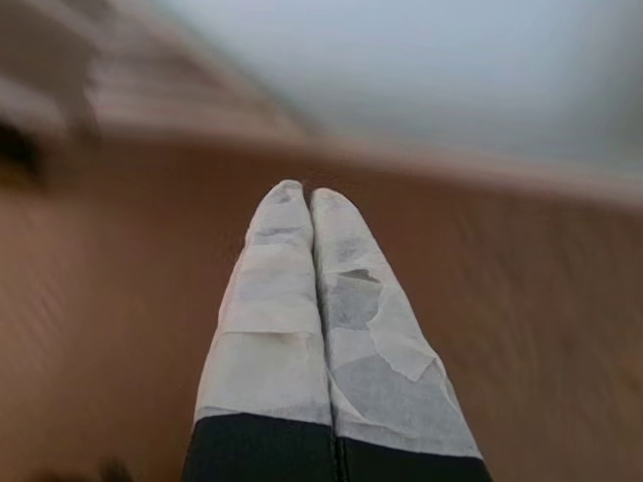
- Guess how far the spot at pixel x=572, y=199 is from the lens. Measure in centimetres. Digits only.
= 73
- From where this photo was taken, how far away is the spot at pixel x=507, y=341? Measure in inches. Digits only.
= 29
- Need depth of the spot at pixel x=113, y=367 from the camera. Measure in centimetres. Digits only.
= 88
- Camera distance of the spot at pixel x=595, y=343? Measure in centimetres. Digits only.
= 71
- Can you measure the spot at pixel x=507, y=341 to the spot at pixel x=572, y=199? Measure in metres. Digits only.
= 0.17
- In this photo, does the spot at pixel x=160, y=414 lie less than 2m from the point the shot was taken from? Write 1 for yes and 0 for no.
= 1
